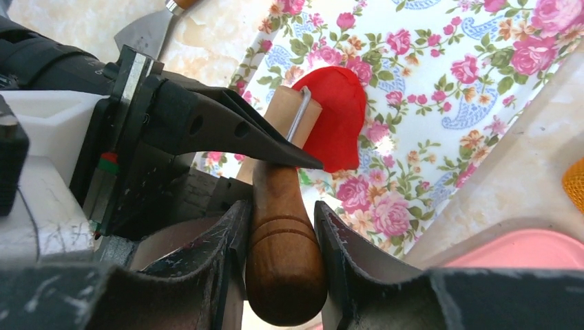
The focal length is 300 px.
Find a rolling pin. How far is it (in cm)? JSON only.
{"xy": [286, 288], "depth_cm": 9.2}
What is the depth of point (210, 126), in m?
0.113
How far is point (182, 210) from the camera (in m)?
0.142
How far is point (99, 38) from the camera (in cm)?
38.7
